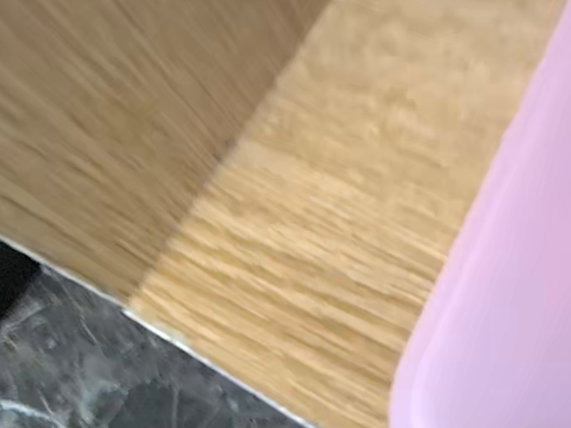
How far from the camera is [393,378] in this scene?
10.3 centimetres

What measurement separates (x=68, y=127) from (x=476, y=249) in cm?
7.6

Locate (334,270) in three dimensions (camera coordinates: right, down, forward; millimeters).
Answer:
(10, 11, 119)

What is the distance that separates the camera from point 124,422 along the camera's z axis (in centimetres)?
54.9

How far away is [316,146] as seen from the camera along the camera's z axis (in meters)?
0.14

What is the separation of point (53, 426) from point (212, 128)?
51.7 cm

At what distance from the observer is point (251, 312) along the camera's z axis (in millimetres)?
124

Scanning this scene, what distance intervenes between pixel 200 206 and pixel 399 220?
48mm

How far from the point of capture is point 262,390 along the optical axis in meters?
0.12

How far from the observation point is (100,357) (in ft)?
1.96

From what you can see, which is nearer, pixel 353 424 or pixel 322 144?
pixel 353 424

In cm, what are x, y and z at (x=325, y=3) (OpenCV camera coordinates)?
(1.2, -4.7, 15.3)

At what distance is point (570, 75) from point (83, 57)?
3.44 inches

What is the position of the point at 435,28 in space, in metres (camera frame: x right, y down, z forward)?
(0.035, -0.039, 0.136)

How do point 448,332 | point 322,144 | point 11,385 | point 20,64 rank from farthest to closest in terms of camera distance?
point 11,385
point 322,144
point 20,64
point 448,332

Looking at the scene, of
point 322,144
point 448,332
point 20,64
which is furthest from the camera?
point 322,144

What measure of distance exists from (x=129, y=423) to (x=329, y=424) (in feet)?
1.58

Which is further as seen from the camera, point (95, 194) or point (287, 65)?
point (287, 65)

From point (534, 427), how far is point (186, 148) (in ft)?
0.30

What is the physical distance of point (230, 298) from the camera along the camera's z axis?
0.418 ft

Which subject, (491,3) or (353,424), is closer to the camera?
(353,424)

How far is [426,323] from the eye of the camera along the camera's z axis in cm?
9.8

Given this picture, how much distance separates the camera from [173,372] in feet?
1.80
